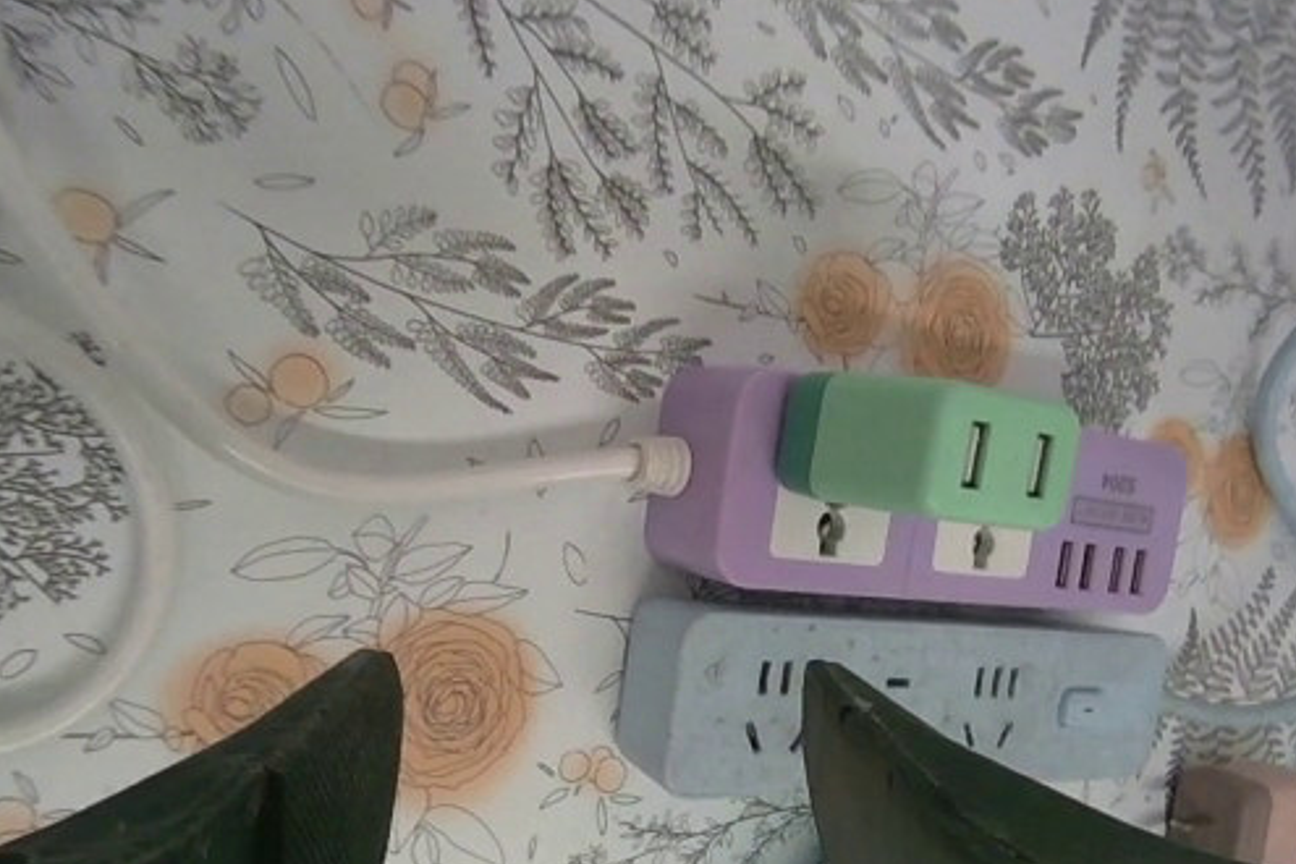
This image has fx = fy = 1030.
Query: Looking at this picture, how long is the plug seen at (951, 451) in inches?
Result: around 2.3 in
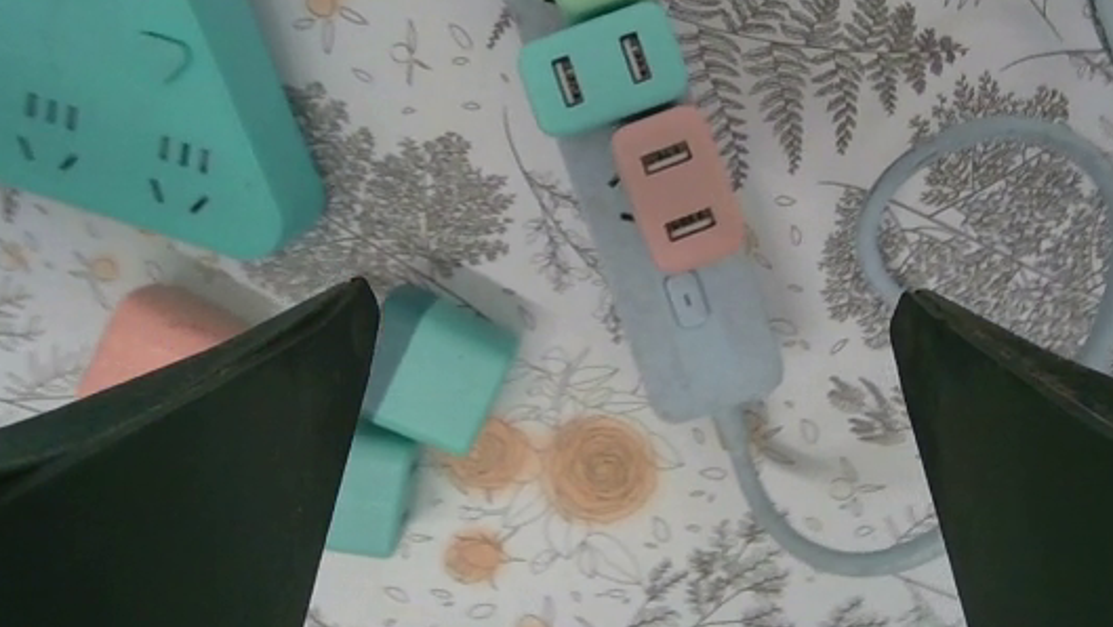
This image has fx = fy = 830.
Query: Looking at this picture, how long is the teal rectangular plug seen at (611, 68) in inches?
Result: around 1.6 in
